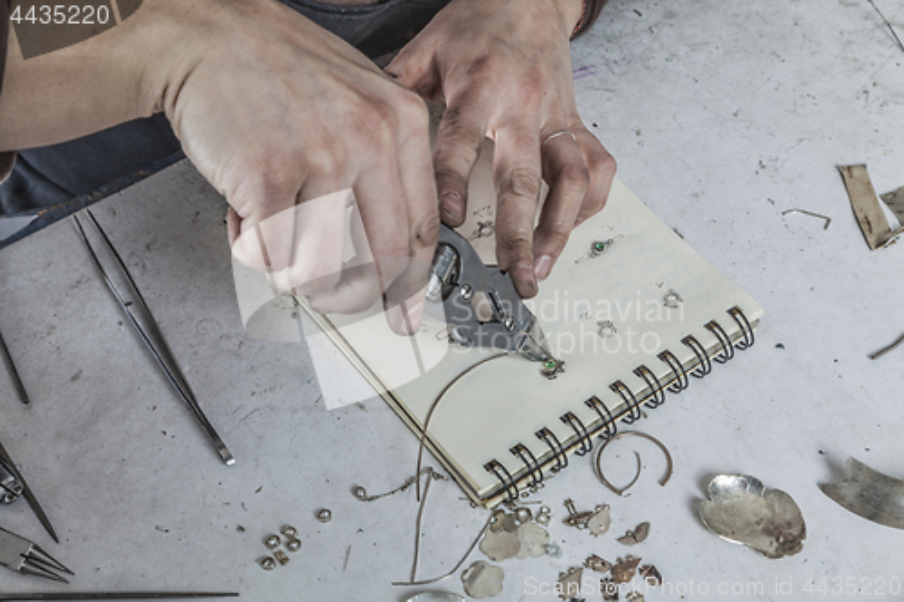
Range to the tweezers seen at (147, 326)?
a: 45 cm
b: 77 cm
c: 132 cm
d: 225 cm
a
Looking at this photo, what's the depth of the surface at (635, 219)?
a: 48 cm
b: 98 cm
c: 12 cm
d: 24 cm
a
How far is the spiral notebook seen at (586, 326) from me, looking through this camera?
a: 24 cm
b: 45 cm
b
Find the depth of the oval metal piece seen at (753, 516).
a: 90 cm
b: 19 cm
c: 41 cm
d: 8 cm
c
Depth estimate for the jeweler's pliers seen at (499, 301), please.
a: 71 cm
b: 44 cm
b
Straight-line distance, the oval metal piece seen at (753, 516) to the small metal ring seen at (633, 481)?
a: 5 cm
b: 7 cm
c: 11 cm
a
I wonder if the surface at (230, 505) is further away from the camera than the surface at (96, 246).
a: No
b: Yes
a
